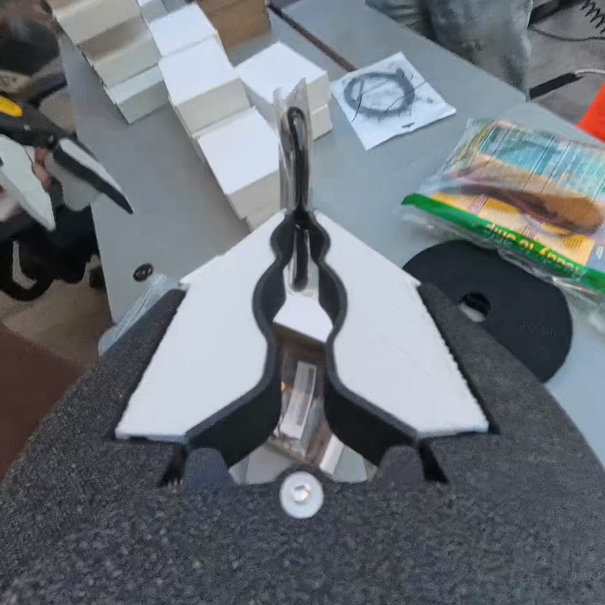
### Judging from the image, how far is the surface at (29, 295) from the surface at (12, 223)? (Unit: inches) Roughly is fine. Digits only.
13

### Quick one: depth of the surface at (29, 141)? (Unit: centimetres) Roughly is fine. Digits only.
36

